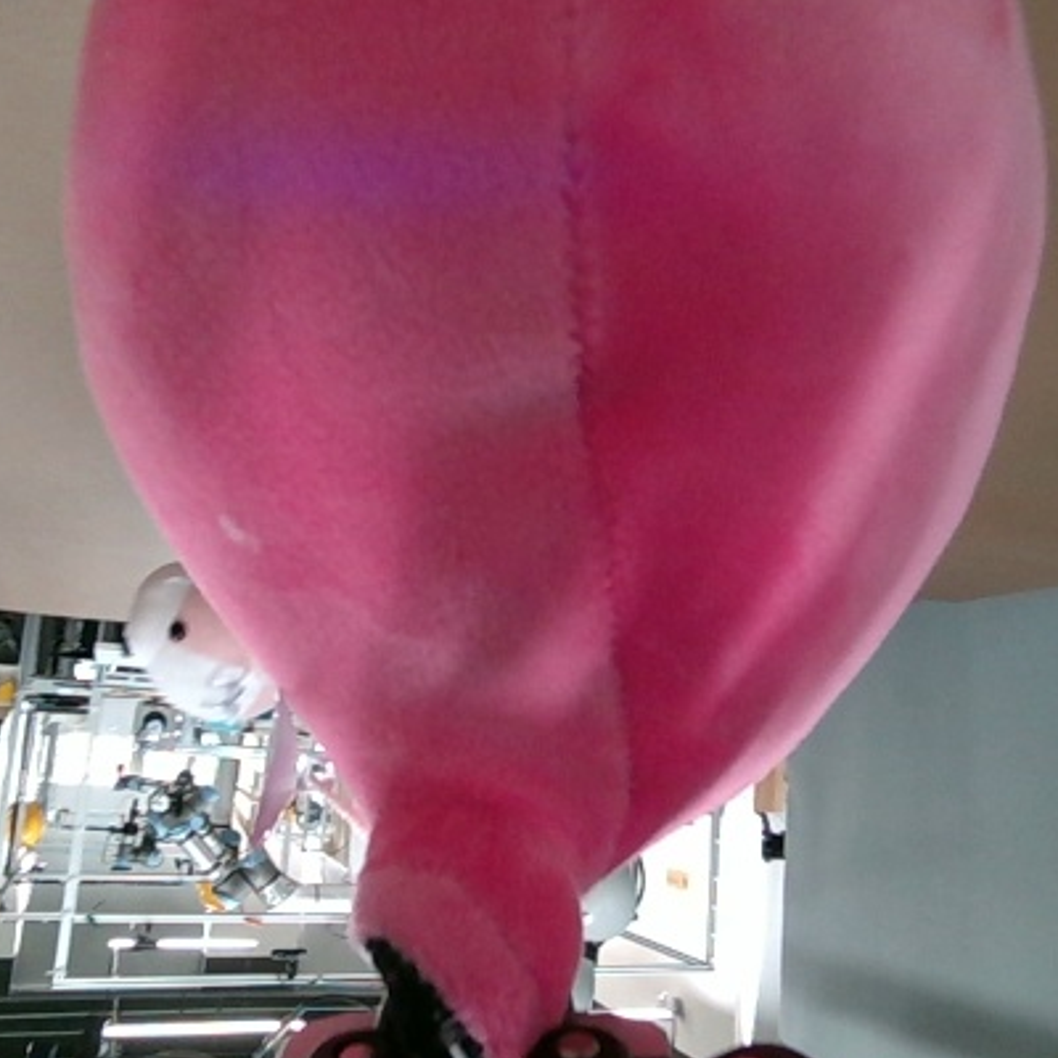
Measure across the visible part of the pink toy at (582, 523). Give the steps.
Actual size ≈ 11.6 cm
Edges: (162, 523), (953, 523)
Size in pixels = 953 - 162 = 791 px
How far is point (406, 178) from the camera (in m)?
0.119
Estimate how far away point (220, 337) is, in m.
0.125
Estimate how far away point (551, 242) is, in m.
0.120
